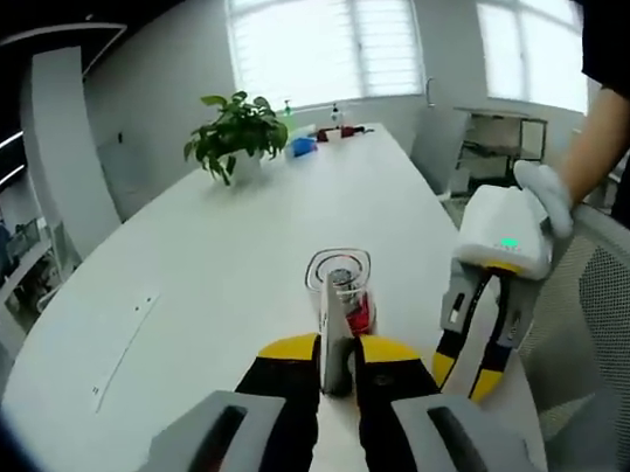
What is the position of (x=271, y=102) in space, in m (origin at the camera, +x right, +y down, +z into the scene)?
(-0.440, -1.270, 2.108)

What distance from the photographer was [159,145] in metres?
2.353

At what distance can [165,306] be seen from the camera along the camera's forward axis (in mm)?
388

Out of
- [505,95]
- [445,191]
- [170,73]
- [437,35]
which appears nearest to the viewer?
[445,191]

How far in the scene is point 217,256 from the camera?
499mm

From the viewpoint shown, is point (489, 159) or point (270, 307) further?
point (489, 159)

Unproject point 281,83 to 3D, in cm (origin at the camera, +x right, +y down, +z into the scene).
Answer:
(-35.2, -142.7, 201.0)

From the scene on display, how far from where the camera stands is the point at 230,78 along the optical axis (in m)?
1.975

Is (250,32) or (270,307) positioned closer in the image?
(270,307)

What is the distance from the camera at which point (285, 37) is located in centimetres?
175.4

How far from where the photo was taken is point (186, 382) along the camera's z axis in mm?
254

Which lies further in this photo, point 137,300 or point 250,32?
point 250,32

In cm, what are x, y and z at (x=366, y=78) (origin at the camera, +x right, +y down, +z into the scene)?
(44.5, -144.3, 191.3)

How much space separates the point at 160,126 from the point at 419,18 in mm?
2922

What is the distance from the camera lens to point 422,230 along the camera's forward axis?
439 mm

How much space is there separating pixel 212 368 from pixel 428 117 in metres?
1.409

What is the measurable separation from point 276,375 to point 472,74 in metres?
2.717

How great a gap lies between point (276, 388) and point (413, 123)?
8.073ft

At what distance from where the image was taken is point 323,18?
1614mm

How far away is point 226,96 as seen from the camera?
6.807ft

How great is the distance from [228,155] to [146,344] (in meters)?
0.662

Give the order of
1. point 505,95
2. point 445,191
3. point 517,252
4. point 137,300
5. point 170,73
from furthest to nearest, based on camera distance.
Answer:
1. point 170,73
2. point 505,95
3. point 445,191
4. point 137,300
5. point 517,252

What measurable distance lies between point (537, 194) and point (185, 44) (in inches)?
117.51
